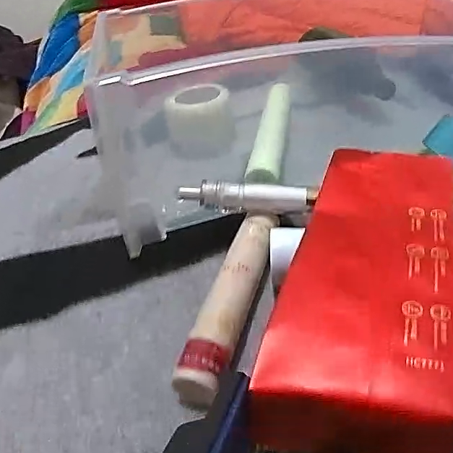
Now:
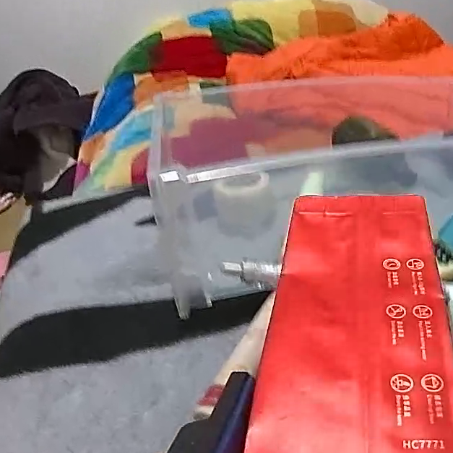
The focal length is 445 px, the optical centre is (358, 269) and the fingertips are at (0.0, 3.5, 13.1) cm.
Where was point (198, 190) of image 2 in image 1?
[147, 113]
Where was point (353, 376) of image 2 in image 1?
[366, 300]
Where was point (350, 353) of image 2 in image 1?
[366, 280]
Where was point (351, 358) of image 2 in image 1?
[366, 285]
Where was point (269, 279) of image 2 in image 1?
[234, 202]
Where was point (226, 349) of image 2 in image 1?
[190, 290]
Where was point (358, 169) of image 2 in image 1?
[330, 83]
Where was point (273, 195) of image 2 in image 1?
[234, 112]
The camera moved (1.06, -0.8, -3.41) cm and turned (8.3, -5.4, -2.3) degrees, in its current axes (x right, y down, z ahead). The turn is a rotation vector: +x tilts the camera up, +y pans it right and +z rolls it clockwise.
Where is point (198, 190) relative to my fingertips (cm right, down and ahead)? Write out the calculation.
In image 1: (147, 113)
Lens distortion: too large to triangulate
Depth ~ 18.1 cm
Right of the camera ~ -6.9 cm
Down from the camera ~ -3.4 cm
From the fingertips = (right, down, depth) - fingertips = (-6.9, -3.4, 18.1) - (0.0, 3.5, 13.1) = (-6.9, -6.9, 5.0) cm
Between the fingers? no
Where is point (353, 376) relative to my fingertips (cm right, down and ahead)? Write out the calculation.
In image 1: (366, 300)
Lens distortion: small
Without the rotation = (366, 300) rotated by (-8.3, 5.4, 2.3) degrees = (406, 367)
Parallax in x = 406 - 353 = 53 px
Pixels from centre = 406 - 358 = 48 px
Depth = (focal length * move right - pixels from centre * move ahead) / parallax = (445 * 1.06 - 48 * (-3.41)) / 53 = (471.7 - (-163.68)) / 53 = 635.38 / 53 = 12.0 cm
Right of the camera = (x - centre x) * depth / focal length = (353 - 358) * 12.0 / 445 = -0.1 cm
Down from the camera = (y - centre y) * depth / focal length = (376 - 269) * 12.0 / 445 = 2.9 cm
From the fingertips = (right, down, depth) - fingertips = (-0.1, 2.9, 12.0) - (0.0, 3.5, 13.1) = (-0.1, -0.6, -1.1) cm
Between the fingers? yes
